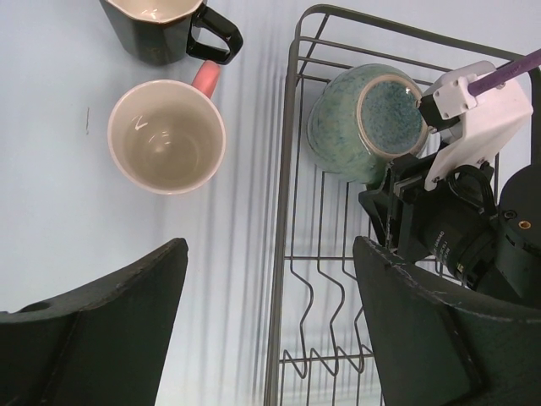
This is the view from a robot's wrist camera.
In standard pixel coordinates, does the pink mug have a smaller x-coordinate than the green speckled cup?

yes

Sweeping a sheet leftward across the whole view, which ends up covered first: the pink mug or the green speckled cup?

the green speckled cup

